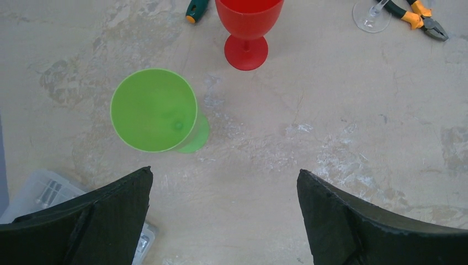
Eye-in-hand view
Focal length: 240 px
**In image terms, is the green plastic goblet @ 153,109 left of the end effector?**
Yes.

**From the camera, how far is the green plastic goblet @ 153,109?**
28.9cm.

